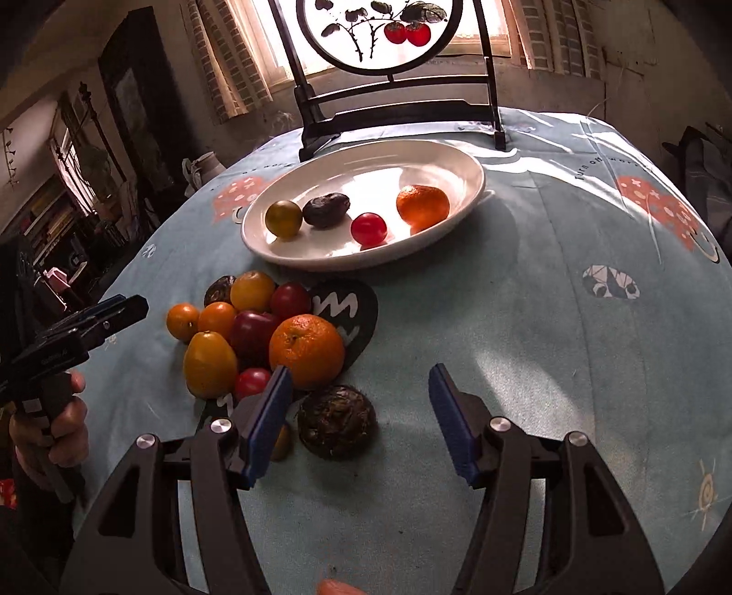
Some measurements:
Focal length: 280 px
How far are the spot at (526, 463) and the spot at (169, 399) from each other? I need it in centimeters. 24 centimeters
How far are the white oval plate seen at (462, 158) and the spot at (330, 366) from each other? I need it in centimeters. 26 centimeters
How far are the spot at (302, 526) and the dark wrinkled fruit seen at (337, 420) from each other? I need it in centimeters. 6 centimeters
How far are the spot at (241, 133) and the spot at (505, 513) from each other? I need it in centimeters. 159 centimeters
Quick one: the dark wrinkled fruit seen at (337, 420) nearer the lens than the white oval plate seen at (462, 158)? yes
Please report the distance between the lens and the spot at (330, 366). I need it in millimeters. 152 millimeters
